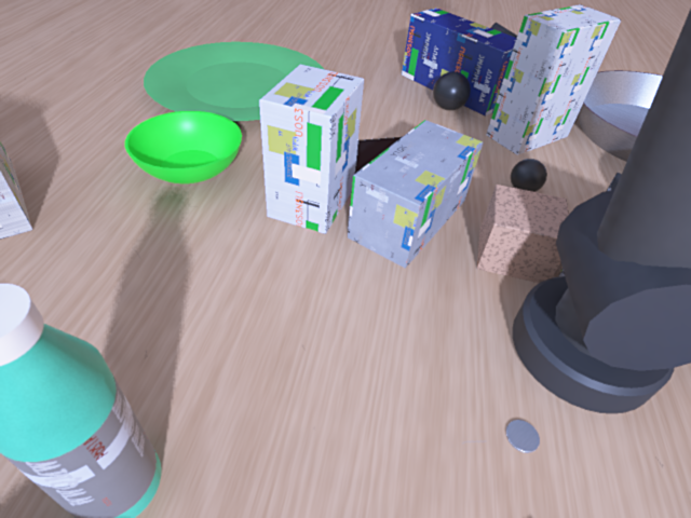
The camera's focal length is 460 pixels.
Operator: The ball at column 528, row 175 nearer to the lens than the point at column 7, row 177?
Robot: no
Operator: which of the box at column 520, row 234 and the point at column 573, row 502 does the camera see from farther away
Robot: It's the box at column 520, row 234.
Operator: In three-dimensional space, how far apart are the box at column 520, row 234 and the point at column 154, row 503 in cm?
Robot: That's roughly 34.4 cm.
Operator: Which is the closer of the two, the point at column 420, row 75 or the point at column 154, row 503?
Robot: The point at column 154, row 503 is the nearer one.
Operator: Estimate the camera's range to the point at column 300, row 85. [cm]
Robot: I'd say 41.0 cm.
